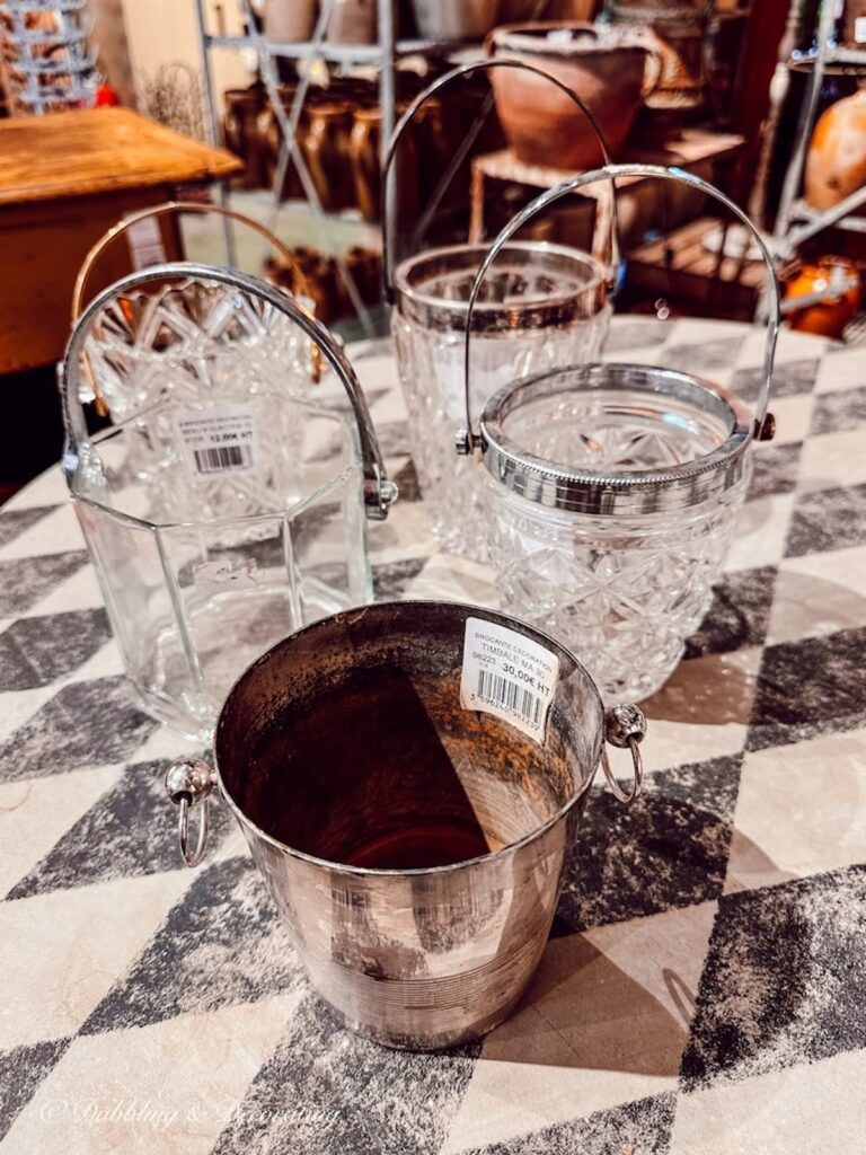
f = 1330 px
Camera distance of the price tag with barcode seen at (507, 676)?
17.5 inches

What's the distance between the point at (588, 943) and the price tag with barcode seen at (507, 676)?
3.9 inches

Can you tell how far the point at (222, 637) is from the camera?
24.1 inches

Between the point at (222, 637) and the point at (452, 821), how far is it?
6.8 inches

